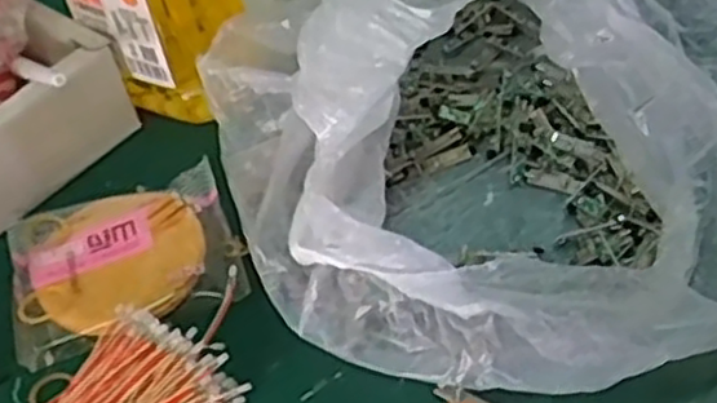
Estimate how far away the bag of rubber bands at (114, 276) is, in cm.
44.6
